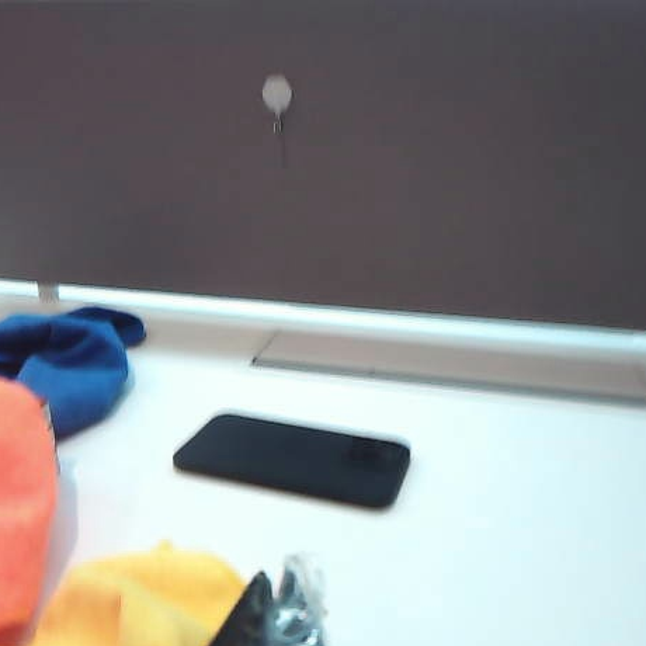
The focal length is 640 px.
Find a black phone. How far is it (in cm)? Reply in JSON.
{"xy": [325, 464], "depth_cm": 45.2}
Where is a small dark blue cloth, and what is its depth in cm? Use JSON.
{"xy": [69, 357], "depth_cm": 56.9}
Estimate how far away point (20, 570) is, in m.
0.32
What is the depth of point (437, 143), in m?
0.63
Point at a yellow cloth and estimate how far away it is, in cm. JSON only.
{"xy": [131, 614], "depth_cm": 26.6}
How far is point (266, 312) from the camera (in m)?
0.77
